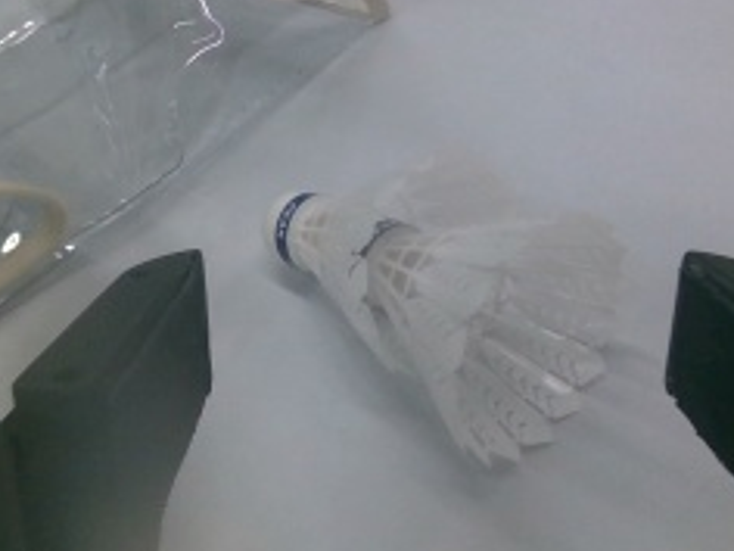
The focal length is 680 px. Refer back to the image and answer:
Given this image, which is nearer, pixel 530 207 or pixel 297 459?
pixel 297 459

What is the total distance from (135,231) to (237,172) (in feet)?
0.151

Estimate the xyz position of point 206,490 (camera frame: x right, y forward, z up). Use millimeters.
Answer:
(-44, 187, -58)

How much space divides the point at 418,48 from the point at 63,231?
170 millimetres

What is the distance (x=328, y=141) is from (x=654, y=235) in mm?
130

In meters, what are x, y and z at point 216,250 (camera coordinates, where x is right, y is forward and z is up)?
(-0.055, 0.246, 0.009)

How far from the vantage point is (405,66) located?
0.296m

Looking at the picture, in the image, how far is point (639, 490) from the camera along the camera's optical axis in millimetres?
163

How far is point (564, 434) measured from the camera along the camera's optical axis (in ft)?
0.577

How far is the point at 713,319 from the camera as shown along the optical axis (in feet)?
0.287

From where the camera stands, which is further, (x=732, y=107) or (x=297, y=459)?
(x=732, y=107)

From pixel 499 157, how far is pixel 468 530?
0.136m

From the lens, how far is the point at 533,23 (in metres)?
0.296

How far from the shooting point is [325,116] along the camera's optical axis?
0.935 feet

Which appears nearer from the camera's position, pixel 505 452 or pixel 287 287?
pixel 505 452

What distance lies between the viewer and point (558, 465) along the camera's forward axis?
0.561ft

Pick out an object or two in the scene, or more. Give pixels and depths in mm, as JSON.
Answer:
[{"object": "shuttlecock", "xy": [436, 300], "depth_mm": 162}, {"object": "sheet", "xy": [657, 110], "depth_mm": 245}]

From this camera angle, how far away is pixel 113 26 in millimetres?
376
